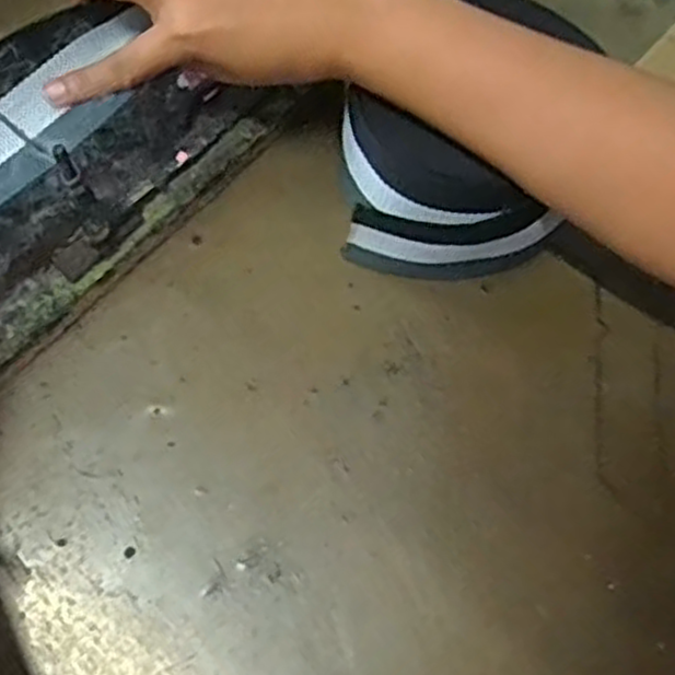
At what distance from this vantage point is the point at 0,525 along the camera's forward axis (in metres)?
0.370

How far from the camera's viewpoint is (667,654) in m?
0.373

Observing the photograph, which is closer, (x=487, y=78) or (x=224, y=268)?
(x=487, y=78)

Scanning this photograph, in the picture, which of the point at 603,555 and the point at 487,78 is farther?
the point at 603,555

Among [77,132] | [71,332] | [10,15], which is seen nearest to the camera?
[77,132]

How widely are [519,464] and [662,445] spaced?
0.071 metres

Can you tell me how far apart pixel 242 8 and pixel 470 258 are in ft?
0.535

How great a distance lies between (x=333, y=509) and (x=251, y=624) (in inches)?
2.45

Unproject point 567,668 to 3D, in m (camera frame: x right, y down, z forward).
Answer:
(0.097, 0.141, 0.370)

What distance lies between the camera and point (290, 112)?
44.6 centimetres

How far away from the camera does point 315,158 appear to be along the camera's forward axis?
0.447 metres

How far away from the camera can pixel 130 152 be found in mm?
426

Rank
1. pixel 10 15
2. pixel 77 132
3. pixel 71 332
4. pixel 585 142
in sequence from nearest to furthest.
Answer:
pixel 585 142 < pixel 77 132 < pixel 71 332 < pixel 10 15

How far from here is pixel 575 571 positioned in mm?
387

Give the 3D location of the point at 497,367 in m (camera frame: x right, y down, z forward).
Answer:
(0.080, 0.014, 0.420)

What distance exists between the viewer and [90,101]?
37.3 centimetres

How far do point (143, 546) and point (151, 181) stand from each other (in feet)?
0.607

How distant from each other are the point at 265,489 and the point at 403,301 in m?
0.120

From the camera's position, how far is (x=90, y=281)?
398 millimetres

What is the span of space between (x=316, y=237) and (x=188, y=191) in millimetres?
73

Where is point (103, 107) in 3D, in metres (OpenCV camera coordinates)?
(-0.112, -0.110, 0.371)

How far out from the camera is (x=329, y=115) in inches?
17.75

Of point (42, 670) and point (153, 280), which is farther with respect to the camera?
point (153, 280)
